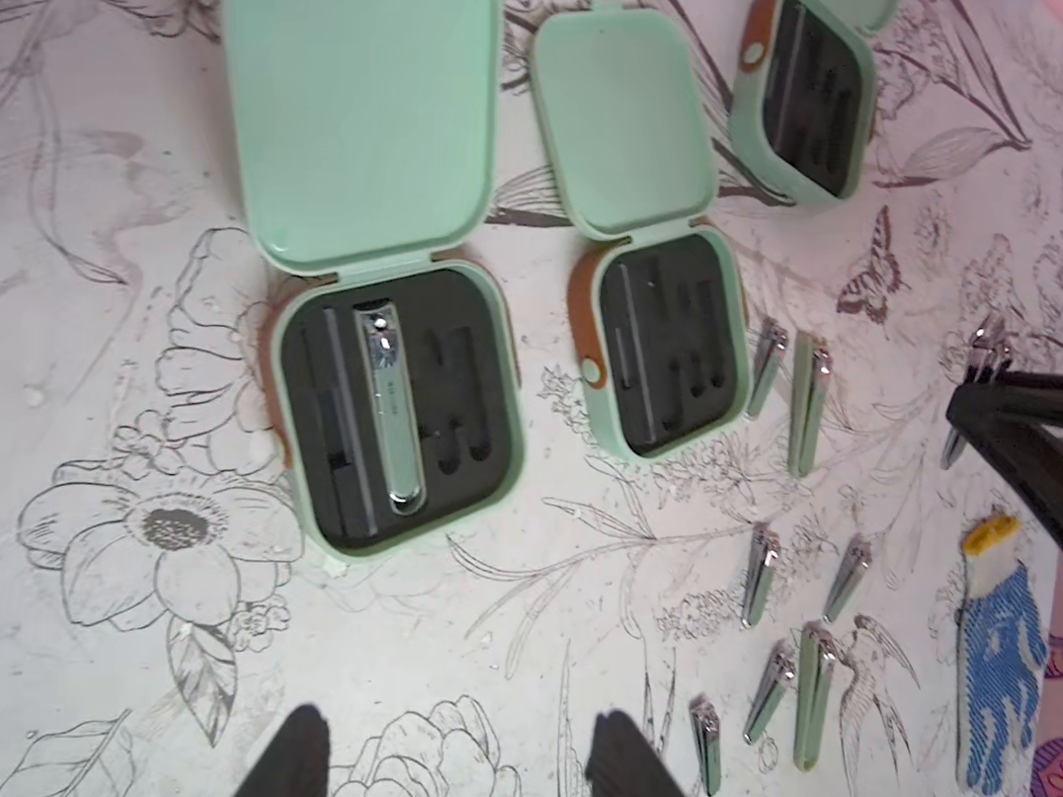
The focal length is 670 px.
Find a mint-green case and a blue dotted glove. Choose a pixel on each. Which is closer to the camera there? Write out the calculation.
Mint-green case: pixel (362, 23), depth ≈ 23.2 cm
Blue dotted glove: pixel (1001, 632), depth ≈ 55.4 cm
Compare the depths: 23.2 < 55.4
Answer: mint-green case
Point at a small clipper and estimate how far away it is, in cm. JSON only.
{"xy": [776, 677], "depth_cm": 42.0}
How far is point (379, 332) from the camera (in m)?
0.273
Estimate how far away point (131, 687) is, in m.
0.248
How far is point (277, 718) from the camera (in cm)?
27.4
